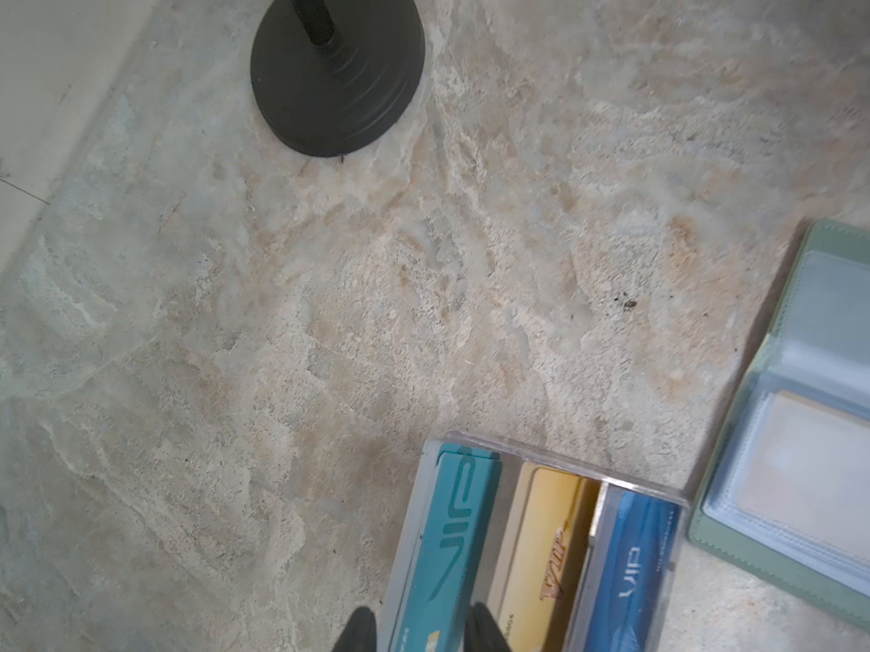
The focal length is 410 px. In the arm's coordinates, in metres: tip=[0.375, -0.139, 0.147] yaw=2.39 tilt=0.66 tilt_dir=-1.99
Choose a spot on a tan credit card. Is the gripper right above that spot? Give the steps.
Tan credit card: pixel (860, 483)
Spot straight below the gripper: (459, 552)
Error right in the picture ≈ 0.169 m
Error up in the picture ≈ 0.025 m
Picture right, in the arm's axes = (cos(yaw), sin(yaw)) = (cos(2.39), sin(2.39)) = (-0.731, 0.683)
Picture up, in the arm's axes = (-sin(yaw), cos(yaw)) = (-0.683, -0.731)
Move = error right × picture right + error up × picture up = 0.169 × (-0.731, 0.683) + 0.025 × (-0.683, -0.731) = (-0.141, 0.097) m
Target = tip + move = (0.375, -0.139) + (-0.141, 0.097) = (0.234, -0.042) m
Length of the move = √((-0.141)² + 0.097²) = 0.171 m
Lined up (within 0.02 m)? 0.171 ≥ 0.02, so no
